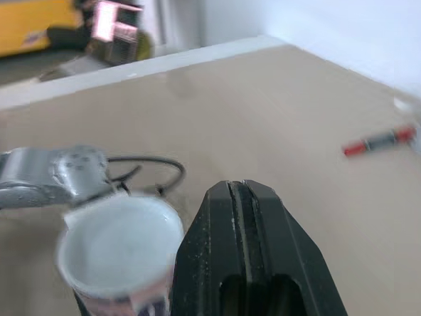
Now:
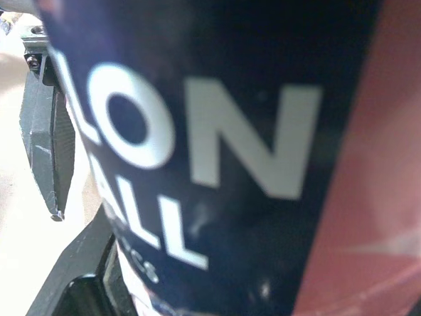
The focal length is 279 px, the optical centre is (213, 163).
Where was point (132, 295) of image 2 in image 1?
out of view
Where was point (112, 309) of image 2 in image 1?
out of view
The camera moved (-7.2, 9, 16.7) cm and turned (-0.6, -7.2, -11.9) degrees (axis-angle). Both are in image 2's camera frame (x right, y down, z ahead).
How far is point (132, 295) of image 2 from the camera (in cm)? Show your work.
Match in image 1: out of view, so can't triangulate
Estimated depth ≈ 6.4 cm
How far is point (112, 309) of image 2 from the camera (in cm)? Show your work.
Match in image 1: out of view, so can't triangulate
Estimated depth ≈ 6.5 cm
